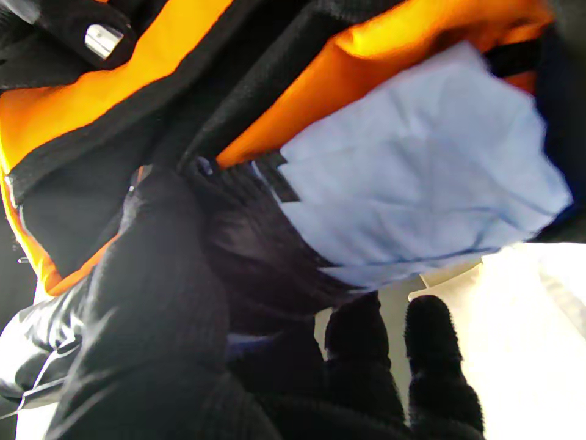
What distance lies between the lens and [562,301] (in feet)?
1.653

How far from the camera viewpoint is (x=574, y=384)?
0.459m

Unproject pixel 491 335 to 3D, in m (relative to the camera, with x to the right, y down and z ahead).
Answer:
(0.324, 0.189, 0.541)

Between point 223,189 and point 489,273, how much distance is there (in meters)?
0.630

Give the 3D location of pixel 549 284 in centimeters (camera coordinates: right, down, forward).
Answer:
(40.1, 10.1, 52.3)

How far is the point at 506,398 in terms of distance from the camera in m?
0.491

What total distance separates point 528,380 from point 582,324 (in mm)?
111

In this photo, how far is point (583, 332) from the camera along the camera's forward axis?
0.473 meters

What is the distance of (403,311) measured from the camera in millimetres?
609

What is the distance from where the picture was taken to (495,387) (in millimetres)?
504

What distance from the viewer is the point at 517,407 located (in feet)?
1.577

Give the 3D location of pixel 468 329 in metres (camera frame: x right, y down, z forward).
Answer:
(0.295, 0.185, 0.559)

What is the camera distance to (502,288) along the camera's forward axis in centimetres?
56.8

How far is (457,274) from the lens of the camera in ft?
2.021
